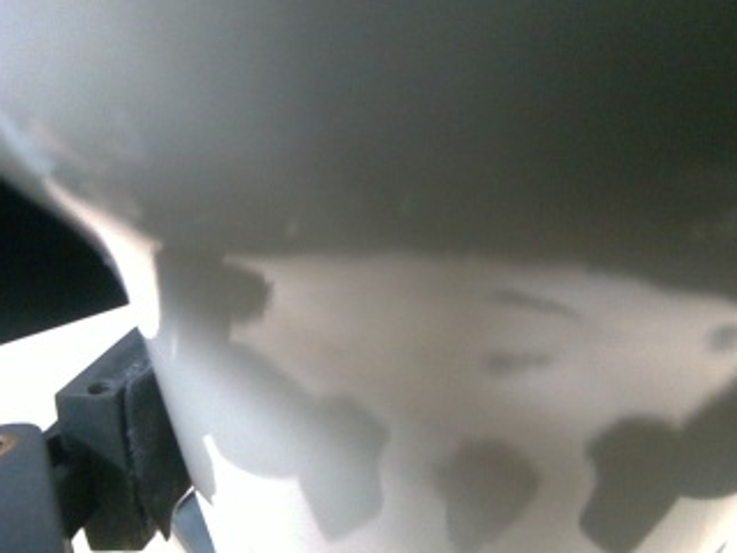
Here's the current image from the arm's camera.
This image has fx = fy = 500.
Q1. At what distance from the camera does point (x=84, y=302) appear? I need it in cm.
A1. The camera sees point (x=84, y=302) at a depth of 52 cm.

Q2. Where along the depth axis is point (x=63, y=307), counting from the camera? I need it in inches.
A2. From where the picture was taken, point (x=63, y=307) is about 20 in away.

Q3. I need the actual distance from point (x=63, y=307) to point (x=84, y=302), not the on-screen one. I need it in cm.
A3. The actual distance between point (x=63, y=307) and point (x=84, y=302) is close to 2 cm.

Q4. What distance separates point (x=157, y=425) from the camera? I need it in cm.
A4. Point (x=157, y=425) is at a depth of 7 cm.

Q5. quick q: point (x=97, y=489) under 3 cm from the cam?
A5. no

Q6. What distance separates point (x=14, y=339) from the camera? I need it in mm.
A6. Point (x=14, y=339) sits 472 mm from the camera.

